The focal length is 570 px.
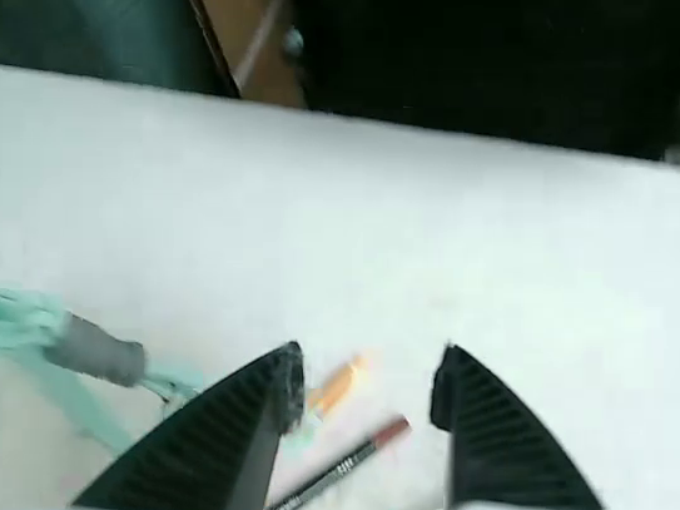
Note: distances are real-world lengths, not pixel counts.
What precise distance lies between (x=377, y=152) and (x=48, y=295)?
10.97 inches

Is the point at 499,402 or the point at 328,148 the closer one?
the point at 499,402

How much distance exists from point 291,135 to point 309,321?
0.180 metres

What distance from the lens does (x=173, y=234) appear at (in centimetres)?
43.9

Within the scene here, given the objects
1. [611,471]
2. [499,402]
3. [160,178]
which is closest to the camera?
[499,402]

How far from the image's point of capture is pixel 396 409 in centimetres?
35.3

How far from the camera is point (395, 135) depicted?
48.1 centimetres

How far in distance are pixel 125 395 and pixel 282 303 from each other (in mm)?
119

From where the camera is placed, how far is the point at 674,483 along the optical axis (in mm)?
326

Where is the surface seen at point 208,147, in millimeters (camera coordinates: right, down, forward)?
(-114, -93, 488)

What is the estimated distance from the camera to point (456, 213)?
434mm

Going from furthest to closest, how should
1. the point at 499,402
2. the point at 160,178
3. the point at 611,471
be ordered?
the point at 160,178 → the point at 611,471 → the point at 499,402

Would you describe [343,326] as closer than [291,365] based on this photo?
No

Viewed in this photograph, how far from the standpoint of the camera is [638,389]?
35.6 centimetres

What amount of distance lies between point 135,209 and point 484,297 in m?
0.279

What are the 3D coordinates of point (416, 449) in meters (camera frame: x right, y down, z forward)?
(0.045, 0.115, 0.340)

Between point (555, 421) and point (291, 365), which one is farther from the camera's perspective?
point (555, 421)

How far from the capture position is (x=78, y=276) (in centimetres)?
42.3

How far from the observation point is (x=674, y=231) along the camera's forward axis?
416 millimetres

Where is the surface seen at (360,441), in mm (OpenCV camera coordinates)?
(12, 112, 342)

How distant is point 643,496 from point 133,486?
0.324 meters

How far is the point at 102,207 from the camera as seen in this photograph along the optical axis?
459 mm

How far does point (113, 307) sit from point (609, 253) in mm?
354
